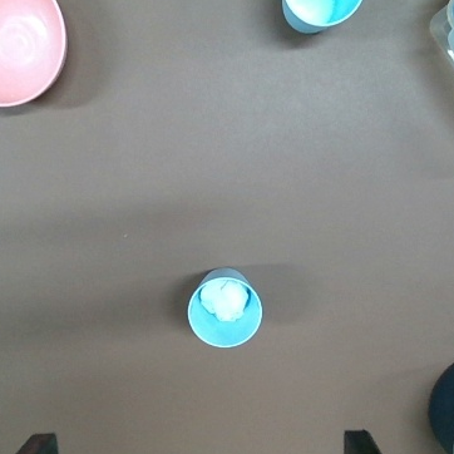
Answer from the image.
Quick one: is the blue cup at (220, 334) under 0.04 m wide? Return a boolean.
=> false
